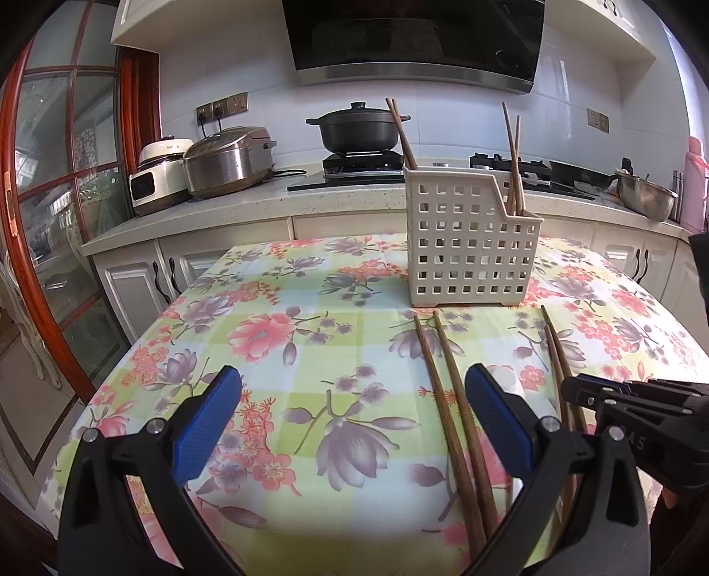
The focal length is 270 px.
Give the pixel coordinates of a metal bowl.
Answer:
[647, 195]

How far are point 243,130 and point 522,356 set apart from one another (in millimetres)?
889

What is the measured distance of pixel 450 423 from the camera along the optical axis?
0.168m

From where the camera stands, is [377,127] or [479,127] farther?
[479,127]

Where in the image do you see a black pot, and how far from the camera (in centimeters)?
(359, 129), 61.7 centimeters

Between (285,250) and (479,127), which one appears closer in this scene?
(285,250)

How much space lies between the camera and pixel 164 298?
65.6cm

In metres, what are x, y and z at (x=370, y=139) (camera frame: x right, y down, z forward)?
(0.045, -0.398, 0.640)

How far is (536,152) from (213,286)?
1.289 meters

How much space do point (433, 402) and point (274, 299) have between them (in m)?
0.237

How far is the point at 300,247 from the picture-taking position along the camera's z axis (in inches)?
20.19

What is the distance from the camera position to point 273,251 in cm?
51.4

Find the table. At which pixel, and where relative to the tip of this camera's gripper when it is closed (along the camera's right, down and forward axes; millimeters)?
(310, 319), offset (-47, -4, 170)

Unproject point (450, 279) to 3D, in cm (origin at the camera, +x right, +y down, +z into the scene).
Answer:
(10.4, -1.3, 28.1)

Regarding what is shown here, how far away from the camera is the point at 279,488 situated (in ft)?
0.449

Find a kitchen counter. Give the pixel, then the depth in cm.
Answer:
(248,204), 50.5 cm

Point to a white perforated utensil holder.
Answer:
(470, 244)

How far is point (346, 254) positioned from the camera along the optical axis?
0.461m

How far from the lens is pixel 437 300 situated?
0.970ft

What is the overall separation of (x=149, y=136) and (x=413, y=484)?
4.959 feet

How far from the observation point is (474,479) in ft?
0.429

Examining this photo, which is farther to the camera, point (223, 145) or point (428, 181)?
point (223, 145)
